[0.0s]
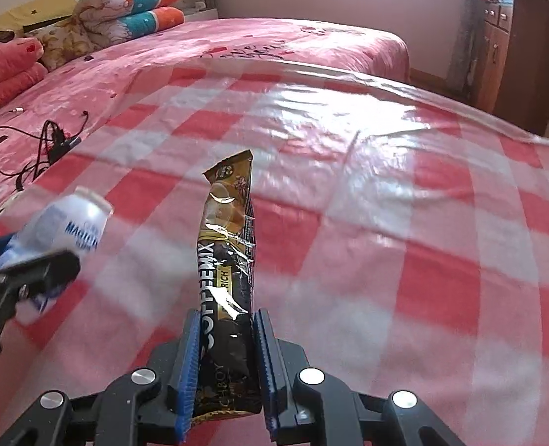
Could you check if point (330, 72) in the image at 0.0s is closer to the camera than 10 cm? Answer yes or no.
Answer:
No.
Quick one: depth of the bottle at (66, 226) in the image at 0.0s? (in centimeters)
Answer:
14.4
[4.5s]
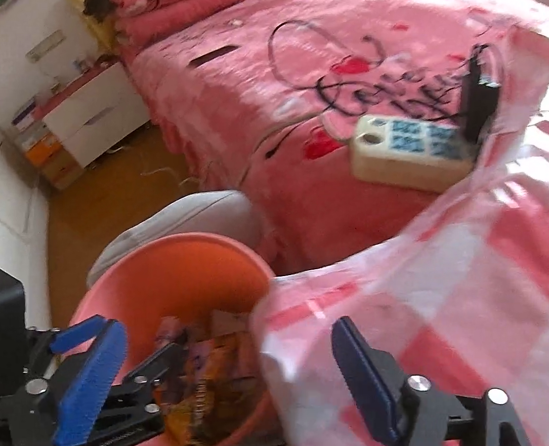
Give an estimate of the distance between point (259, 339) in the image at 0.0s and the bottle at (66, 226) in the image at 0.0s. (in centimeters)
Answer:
12.9
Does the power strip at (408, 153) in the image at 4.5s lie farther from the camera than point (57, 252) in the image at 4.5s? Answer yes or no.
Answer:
No.
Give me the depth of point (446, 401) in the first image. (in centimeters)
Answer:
11.3
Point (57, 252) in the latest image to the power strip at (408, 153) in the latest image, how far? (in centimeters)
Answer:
146.2
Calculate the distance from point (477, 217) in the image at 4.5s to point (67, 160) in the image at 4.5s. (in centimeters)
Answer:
181.8
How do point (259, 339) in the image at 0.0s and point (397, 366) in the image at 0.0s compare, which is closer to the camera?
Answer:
point (259, 339) in the image at 0.0s
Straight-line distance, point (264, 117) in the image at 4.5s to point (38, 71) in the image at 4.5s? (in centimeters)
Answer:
176.3
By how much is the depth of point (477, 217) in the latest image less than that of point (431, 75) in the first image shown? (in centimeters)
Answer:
184.8
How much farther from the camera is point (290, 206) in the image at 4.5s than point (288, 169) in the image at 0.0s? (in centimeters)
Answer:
14.9
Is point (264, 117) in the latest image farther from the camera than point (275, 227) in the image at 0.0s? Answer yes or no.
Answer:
Yes.
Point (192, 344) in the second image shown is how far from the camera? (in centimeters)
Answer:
33.3
